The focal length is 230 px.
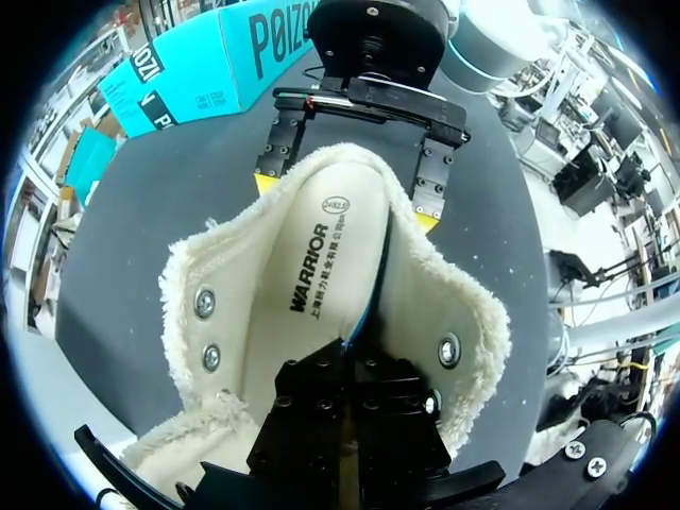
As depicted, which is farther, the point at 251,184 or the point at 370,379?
the point at 251,184

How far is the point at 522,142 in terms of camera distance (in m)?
1.173

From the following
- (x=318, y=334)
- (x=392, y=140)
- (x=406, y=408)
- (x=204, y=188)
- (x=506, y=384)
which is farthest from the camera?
(x=392, y=140)

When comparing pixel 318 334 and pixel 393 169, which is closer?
pixel 318 334

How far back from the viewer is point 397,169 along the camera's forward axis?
7.66 inches

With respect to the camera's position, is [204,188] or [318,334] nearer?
[318,334]

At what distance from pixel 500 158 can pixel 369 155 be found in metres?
0.215

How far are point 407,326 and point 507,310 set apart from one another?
0.427ft

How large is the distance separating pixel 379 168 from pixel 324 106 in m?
0.061

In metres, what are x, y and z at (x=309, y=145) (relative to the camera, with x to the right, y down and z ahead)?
(-0.036, -0.116, 0.201)

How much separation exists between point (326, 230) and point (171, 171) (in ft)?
0.735

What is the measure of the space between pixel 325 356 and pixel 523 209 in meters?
0.256

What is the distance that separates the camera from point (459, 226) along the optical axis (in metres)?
0.178

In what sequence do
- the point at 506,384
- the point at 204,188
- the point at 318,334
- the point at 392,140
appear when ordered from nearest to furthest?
the point at 318,334
the point at 506,384
the point at 204,188
the point at 392,140

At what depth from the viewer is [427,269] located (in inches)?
3.12

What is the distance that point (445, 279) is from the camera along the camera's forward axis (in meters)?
0.069

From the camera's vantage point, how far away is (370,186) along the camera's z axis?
12.9 centimetres

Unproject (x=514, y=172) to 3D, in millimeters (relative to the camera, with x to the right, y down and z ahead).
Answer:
(220, -116, 215)

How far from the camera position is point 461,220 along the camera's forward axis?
18.0 cm

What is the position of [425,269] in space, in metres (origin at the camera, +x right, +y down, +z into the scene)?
(0.029, 0.003, 0.080)

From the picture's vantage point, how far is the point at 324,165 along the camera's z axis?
0.137m

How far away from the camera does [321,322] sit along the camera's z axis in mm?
112

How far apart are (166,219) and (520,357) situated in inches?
13.96
